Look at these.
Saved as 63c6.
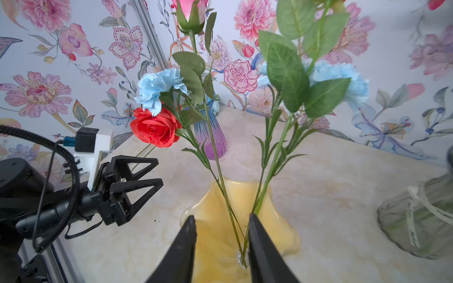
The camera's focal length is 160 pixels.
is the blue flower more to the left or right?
left
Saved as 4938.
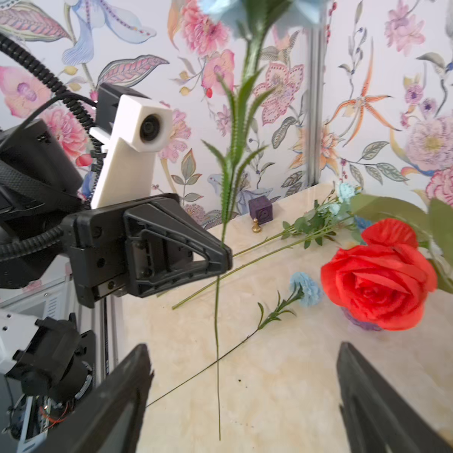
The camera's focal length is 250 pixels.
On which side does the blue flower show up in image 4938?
right
